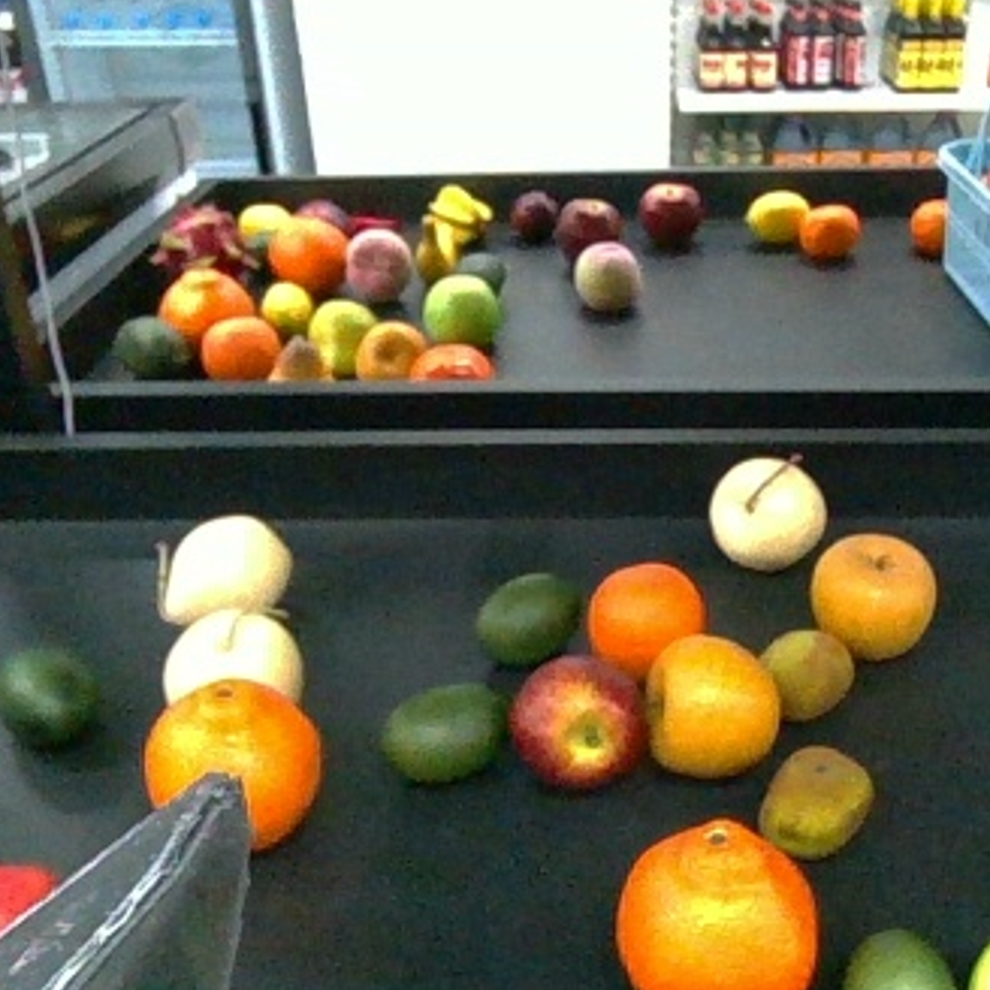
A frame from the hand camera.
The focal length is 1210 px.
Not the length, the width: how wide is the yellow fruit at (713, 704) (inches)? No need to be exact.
3 in
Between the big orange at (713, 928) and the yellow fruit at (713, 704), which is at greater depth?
the yellow fruit
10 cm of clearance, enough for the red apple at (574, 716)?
yes
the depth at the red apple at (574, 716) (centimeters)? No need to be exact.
69 cm
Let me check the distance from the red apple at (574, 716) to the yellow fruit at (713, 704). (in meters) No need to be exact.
0.08 m
